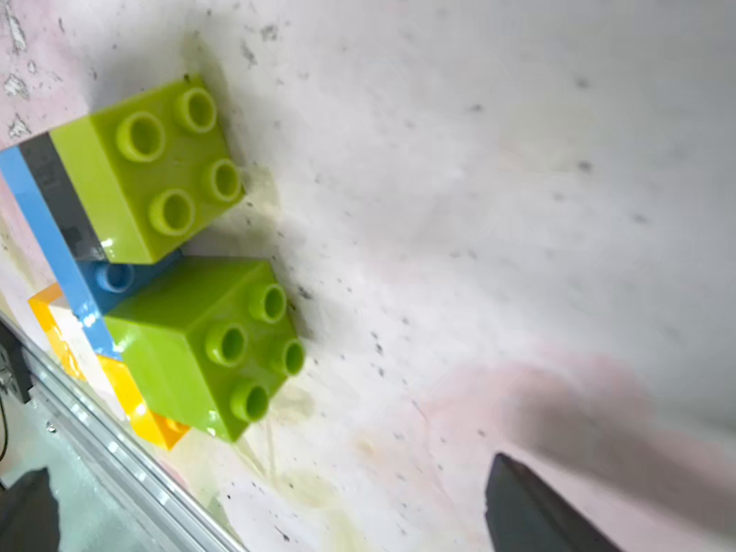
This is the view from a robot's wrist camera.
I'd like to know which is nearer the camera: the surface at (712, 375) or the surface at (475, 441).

surface at (712, 375)

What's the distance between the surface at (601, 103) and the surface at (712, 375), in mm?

44

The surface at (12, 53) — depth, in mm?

137

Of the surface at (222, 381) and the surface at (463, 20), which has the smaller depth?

surface at (463, 20)

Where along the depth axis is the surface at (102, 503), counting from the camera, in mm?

369

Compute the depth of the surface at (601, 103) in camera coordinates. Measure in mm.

74

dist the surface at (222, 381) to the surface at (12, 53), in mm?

131

